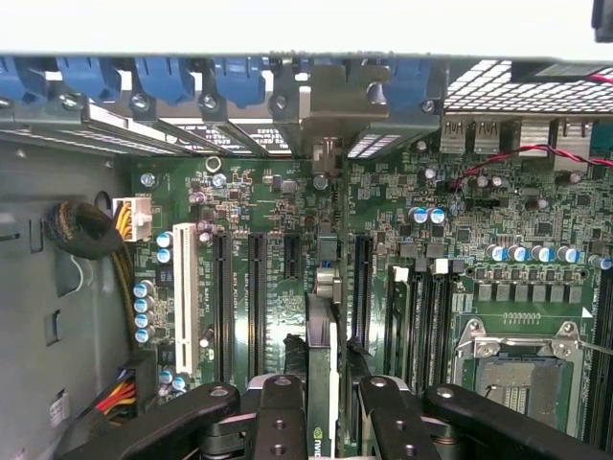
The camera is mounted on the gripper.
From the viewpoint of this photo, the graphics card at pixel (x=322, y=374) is 5.3 in away.
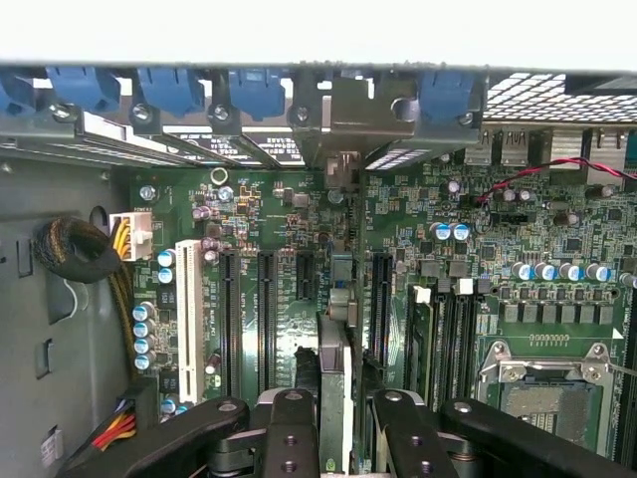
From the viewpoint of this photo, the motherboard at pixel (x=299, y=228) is 8.3 in away.
